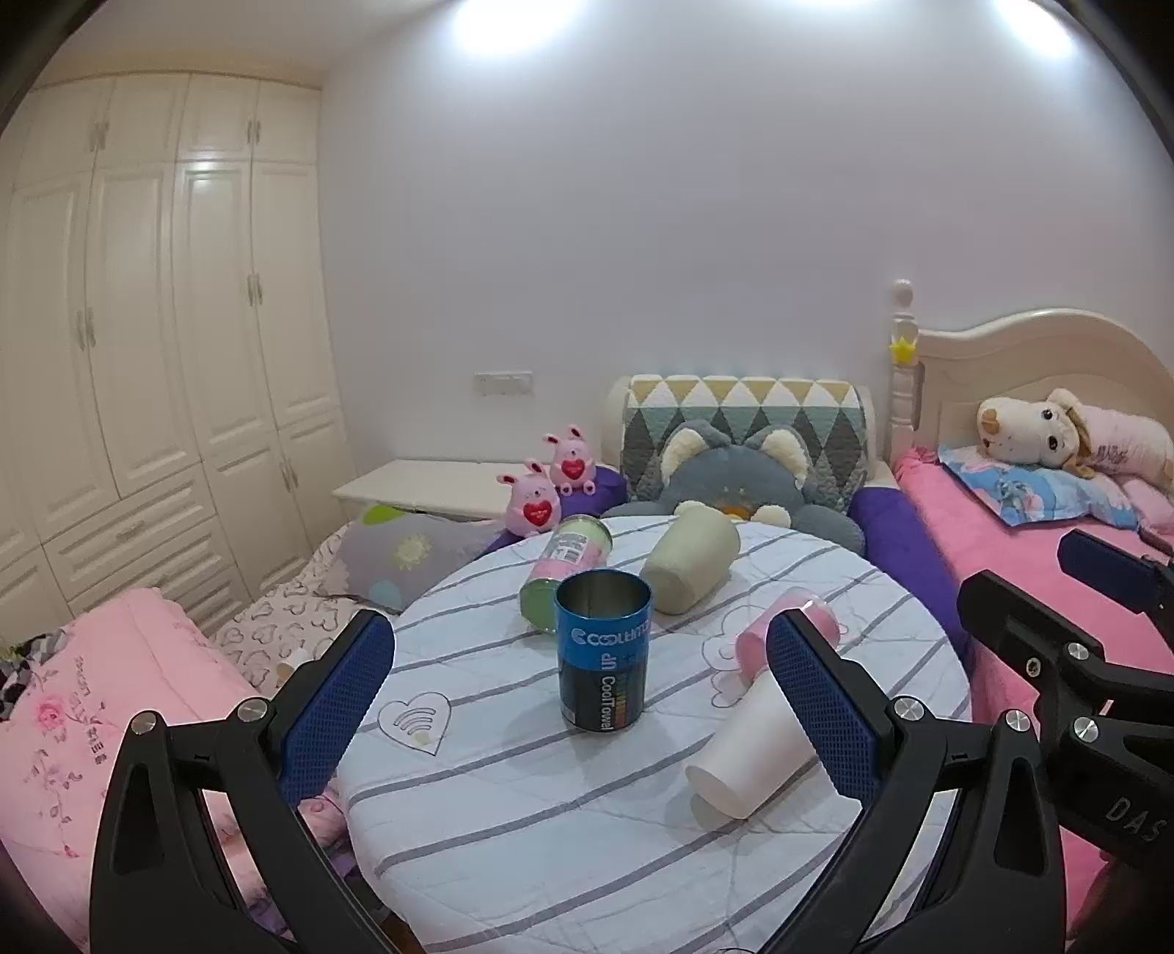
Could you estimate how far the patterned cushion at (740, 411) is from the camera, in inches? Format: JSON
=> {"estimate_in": 42.3}
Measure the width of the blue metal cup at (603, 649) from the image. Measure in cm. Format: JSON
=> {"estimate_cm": 5.8}
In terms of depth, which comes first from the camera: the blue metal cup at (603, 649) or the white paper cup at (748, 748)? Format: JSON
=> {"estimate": "white paper cup"}
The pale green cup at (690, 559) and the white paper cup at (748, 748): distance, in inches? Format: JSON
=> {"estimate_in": 8.2}
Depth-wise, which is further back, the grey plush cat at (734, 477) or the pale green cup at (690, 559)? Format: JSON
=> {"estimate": "grey plush cat"}
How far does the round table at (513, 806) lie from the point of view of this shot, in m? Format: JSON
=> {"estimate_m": 0.229}
